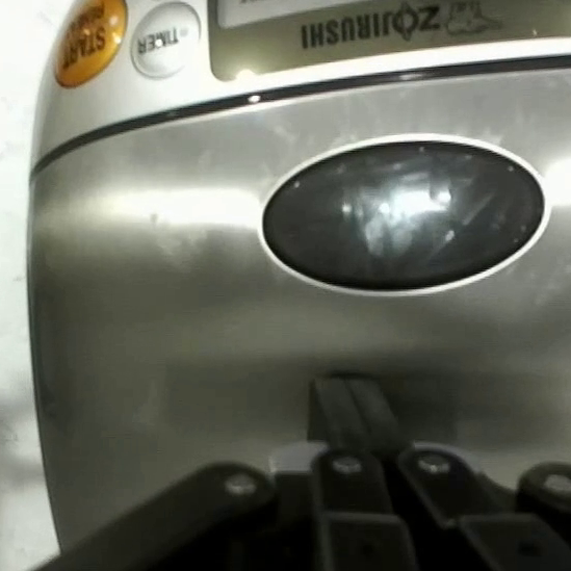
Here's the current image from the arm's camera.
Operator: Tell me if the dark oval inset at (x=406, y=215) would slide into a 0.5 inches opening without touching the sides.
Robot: No
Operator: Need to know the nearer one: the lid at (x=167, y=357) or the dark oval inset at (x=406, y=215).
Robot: The dark oval inset
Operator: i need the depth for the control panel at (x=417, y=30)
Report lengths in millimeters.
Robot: Roughly 166 millimeters
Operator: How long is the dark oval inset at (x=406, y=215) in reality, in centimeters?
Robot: Roughly 6.0 centimeters
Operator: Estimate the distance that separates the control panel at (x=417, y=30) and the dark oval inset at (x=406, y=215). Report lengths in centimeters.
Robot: Roughly 4.1 centimeters
